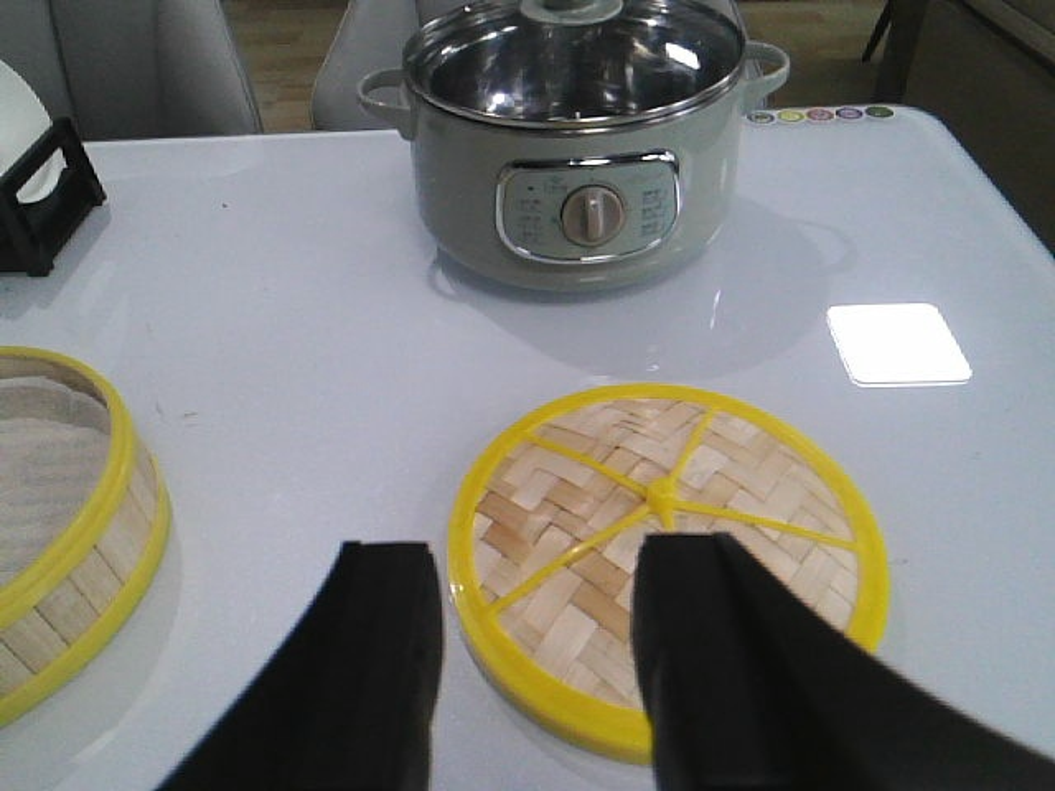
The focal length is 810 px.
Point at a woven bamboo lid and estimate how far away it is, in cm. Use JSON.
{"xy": [610, 465], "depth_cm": 43.2}
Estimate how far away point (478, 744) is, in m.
0.363
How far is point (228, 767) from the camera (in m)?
0.066
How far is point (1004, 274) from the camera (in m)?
0.596
